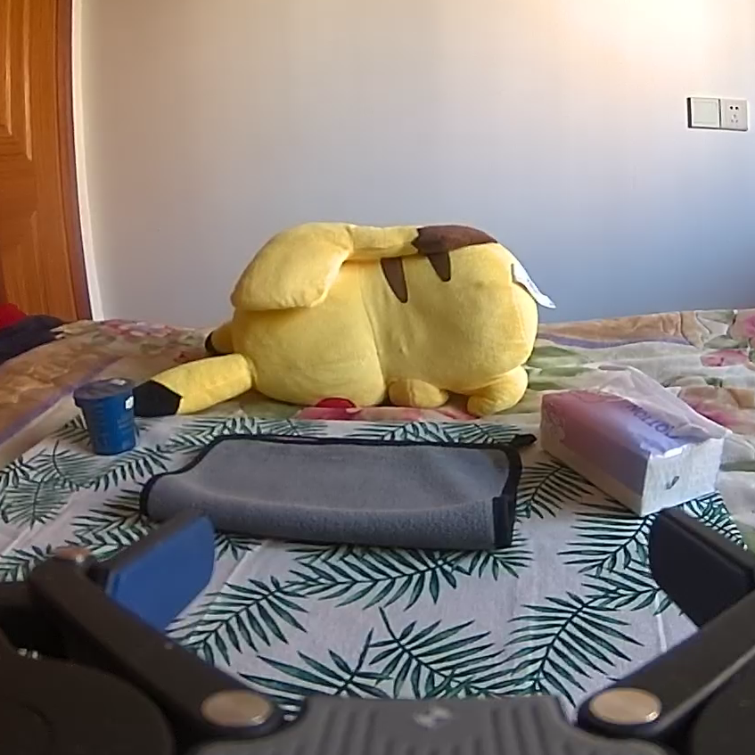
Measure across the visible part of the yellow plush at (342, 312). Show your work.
Actual span ≈ 21.4 cm
Endpoints: (342, 224), (342, 398)
Apparent span = 398 - 224 = 174 px
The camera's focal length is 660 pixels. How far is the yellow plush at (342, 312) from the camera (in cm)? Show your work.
Depth = focal length * actual span / apparent span = 660 * 21.4 / 174 = 81.2 cm
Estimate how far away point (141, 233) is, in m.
1.916
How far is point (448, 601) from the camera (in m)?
0.400
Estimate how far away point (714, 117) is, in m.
1.575
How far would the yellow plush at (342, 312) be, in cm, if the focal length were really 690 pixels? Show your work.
Depth = focal length * actual span / apparent span = 690 * 21.4 / 174 = 84.9 cm
